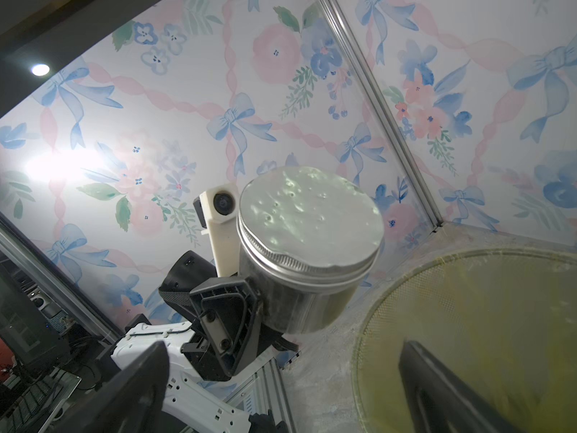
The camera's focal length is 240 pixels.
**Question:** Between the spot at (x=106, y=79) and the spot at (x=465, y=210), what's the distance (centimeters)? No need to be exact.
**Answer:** 102 centimeters

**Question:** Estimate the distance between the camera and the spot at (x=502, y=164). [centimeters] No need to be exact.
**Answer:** 56 centimeters

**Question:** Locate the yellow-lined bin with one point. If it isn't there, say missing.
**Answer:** (x=502, y=337)

